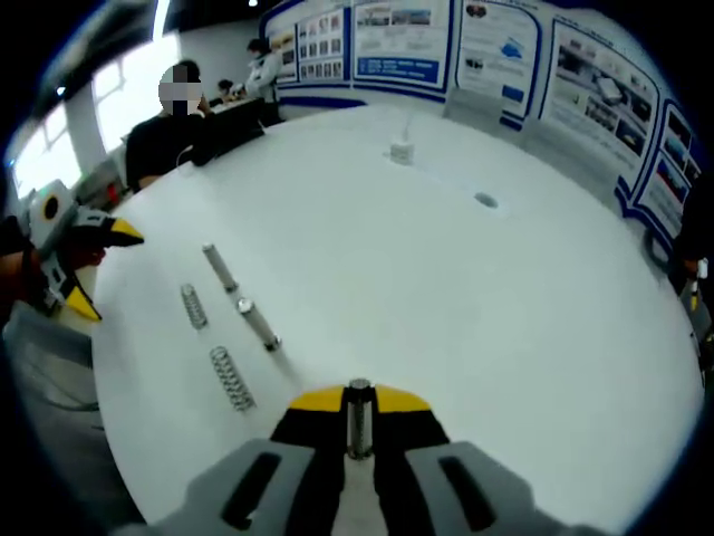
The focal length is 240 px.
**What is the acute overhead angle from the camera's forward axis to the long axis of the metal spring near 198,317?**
45 deg

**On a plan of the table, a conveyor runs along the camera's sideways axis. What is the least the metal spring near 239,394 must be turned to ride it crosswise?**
41 deg

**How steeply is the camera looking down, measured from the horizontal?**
48 deg

